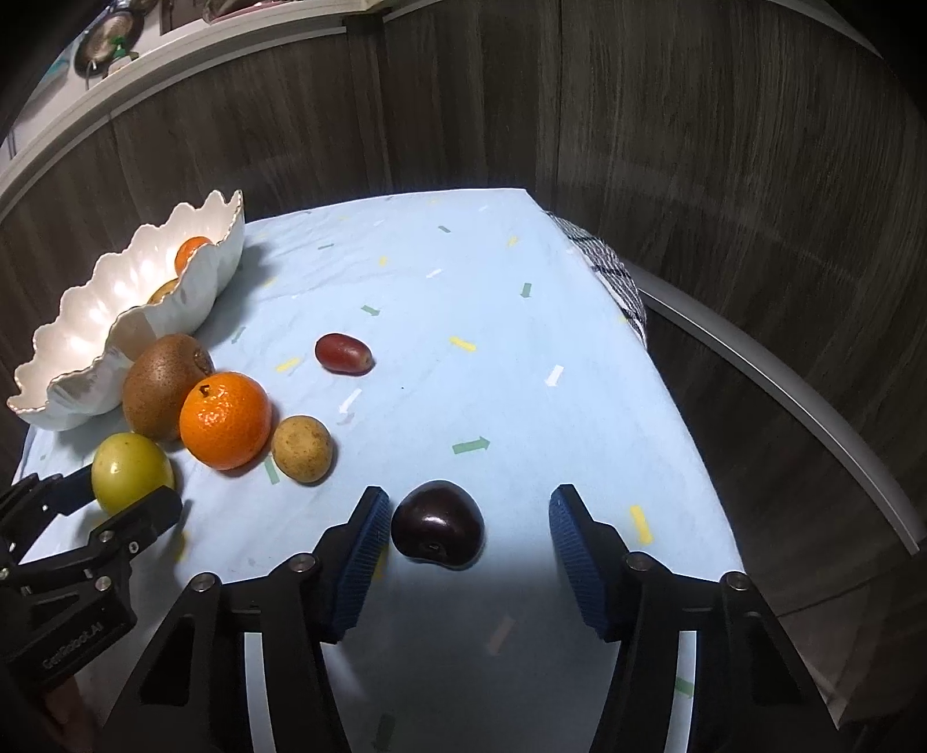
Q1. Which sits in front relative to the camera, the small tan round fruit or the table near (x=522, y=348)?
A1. small tan round fruit

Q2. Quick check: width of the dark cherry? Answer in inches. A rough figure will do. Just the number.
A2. 1

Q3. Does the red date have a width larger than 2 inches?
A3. No.

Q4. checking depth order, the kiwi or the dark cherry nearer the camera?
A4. dark cherry

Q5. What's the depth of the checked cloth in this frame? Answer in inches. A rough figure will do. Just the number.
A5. 9

